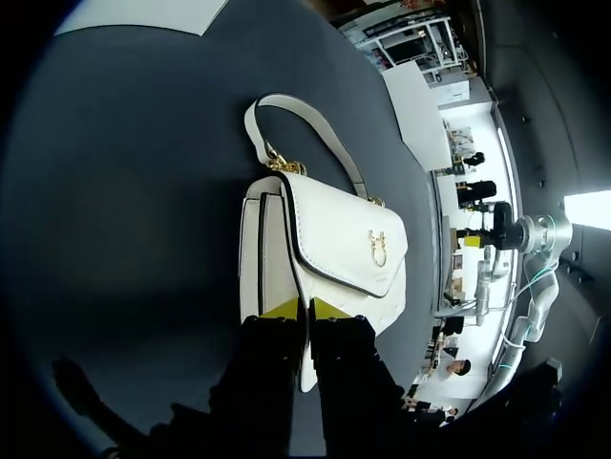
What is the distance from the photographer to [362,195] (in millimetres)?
262

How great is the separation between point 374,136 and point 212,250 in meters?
0.361

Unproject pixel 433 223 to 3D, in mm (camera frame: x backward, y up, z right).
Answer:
(-871, 23, 647)

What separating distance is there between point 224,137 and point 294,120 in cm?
8.7

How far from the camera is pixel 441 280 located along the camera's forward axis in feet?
3.701

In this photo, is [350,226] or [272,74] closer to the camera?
[350,226]

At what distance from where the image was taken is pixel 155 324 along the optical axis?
87 mm

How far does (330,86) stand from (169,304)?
33.2 cm

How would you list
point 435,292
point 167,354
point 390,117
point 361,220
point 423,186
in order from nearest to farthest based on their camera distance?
point 167,354
point 361,220
point 390,117
point 423,186
point 435,292

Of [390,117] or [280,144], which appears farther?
[390,117]

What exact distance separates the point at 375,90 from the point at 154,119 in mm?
539

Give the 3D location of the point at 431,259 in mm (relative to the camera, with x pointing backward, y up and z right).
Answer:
(-737, -136, 537)

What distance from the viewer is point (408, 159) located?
556 millimetres

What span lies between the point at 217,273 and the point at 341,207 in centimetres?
9.7

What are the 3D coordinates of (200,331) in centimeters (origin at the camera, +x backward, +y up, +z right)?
(-10.8, -6.9, -7.0)

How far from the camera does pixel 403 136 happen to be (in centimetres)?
52.7

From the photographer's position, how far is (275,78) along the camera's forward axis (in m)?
0.173

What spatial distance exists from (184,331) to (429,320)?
0.992 m

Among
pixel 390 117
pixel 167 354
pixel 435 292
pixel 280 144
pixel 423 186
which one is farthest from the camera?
pixel 435 292

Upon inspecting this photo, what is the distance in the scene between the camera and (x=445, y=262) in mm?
1350

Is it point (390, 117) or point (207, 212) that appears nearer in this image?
point (207, 212)

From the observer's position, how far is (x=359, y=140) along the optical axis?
299 millimetres

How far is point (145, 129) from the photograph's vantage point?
8.8 centimetres
